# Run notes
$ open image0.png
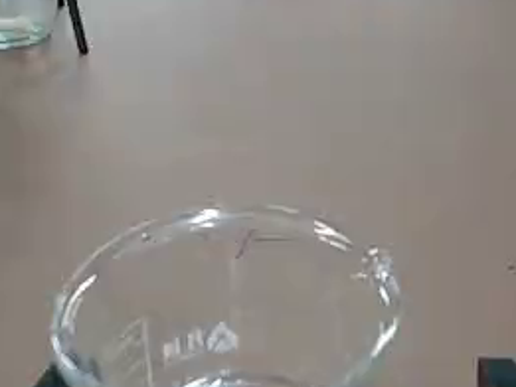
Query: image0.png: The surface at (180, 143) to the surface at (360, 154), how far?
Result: Approximately 8.3 centimetres.
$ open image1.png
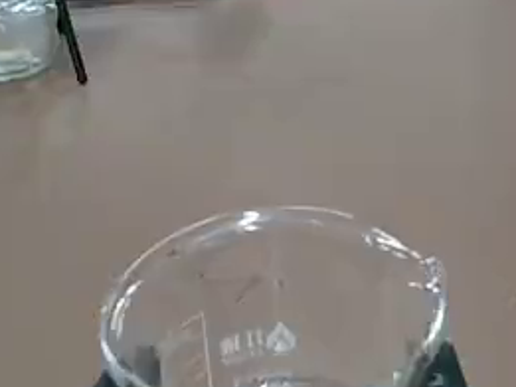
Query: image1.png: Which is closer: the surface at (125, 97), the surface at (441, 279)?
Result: The surface at (441, 279).
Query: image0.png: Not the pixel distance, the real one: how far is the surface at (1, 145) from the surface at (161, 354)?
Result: Approximately 22.5 centimetres.
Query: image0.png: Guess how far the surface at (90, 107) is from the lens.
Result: Approximately 40.0 centimetres.
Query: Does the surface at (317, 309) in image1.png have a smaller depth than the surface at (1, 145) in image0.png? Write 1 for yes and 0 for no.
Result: 1
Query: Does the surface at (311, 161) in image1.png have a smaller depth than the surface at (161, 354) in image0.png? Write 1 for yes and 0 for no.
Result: 0
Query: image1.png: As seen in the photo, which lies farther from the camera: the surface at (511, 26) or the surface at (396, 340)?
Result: The surface at (511, 26).
